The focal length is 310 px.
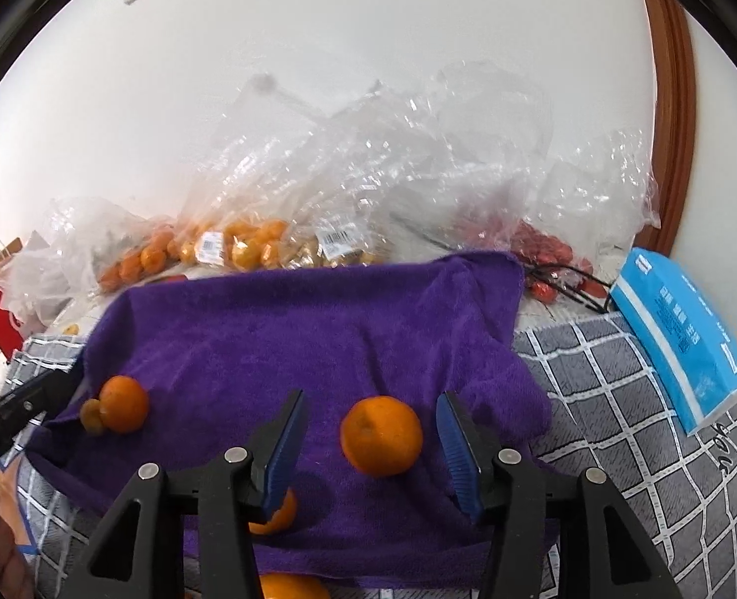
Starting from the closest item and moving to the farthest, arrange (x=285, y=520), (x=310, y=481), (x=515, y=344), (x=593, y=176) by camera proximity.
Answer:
(x=285, y=520)
(x=310, y=481)
(x=515, y=344)
(x=593, y=176)

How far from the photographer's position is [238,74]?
0.953 feet

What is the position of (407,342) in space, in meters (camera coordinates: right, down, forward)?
(0.028, 0.030, 0.213)

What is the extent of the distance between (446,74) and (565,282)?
21.0 centimetres

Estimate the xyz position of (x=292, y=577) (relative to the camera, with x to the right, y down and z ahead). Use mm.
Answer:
(-31, 110, 81)

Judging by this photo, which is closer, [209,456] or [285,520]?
[285,520]

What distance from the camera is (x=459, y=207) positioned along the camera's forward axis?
0.800 feet

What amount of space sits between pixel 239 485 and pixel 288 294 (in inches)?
7.71

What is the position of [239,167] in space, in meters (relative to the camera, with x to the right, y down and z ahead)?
(-0.147, -0.153, 0.308)

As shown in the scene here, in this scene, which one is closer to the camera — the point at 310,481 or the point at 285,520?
the point at 285,520

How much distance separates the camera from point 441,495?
0.122 meters

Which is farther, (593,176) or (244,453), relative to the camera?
(593,176)

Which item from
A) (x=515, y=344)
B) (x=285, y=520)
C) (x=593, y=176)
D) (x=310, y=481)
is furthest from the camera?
(x=593, y=176)

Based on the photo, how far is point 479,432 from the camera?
84 mm

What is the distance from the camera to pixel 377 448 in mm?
125

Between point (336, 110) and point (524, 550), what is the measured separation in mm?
401

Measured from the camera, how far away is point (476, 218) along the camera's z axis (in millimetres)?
249

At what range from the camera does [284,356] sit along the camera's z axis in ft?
0.692

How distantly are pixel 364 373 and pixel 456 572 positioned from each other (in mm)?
132

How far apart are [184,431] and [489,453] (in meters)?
0.181

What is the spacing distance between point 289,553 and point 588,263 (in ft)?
1.158

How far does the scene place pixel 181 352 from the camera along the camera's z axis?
21.8cm

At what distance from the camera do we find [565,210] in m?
0.282
